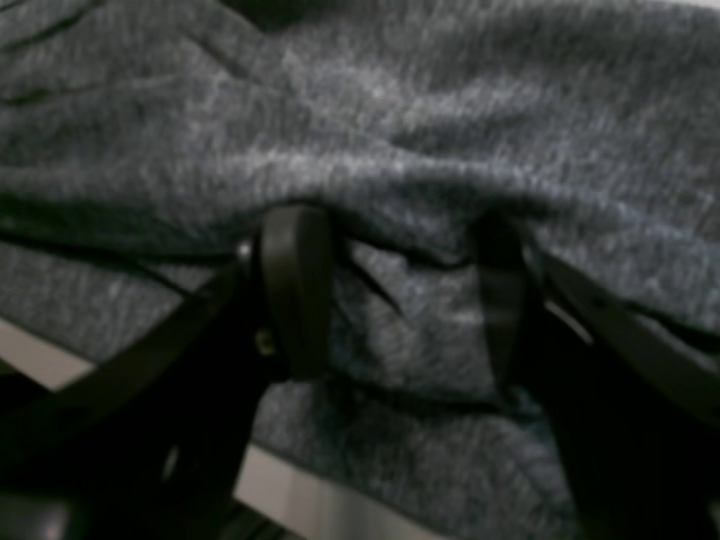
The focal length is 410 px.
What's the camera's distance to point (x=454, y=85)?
0.125 m

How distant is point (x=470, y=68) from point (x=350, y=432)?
0.118 m

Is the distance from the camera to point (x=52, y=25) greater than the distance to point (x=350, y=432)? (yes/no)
yes

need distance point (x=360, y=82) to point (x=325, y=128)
0.023 m

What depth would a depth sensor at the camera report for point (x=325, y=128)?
0.126 m

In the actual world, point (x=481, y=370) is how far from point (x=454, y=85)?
0.086 m

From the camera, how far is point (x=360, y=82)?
0.134 m

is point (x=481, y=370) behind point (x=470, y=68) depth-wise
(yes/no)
no

